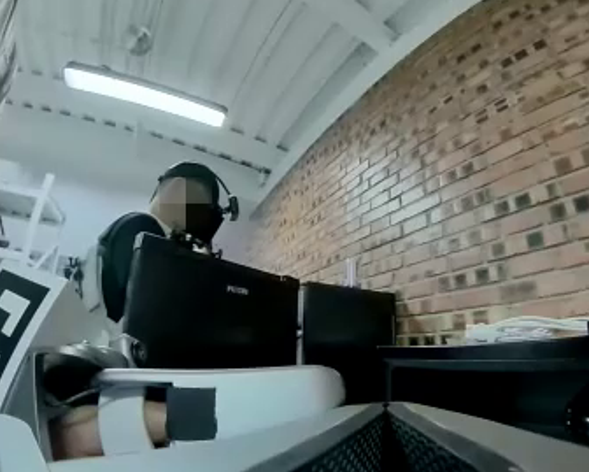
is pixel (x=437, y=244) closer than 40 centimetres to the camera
no
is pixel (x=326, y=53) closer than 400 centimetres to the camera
yes
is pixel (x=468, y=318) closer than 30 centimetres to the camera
no
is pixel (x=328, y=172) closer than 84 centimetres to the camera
no
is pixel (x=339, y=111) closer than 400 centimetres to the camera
yes
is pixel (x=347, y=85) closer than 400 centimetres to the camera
yes
